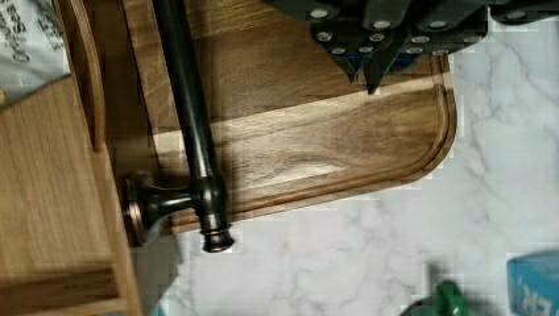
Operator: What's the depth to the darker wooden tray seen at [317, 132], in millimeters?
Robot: about 359 millimeters
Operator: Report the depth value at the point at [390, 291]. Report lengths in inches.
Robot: about 15.2 inches
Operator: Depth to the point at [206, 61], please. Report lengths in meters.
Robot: about 0.354 meters
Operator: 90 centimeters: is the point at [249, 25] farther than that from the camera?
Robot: no
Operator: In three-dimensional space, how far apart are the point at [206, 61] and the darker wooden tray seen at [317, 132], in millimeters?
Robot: about 115 millimeters
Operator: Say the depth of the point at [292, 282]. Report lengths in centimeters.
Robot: about 38.5 centimeters
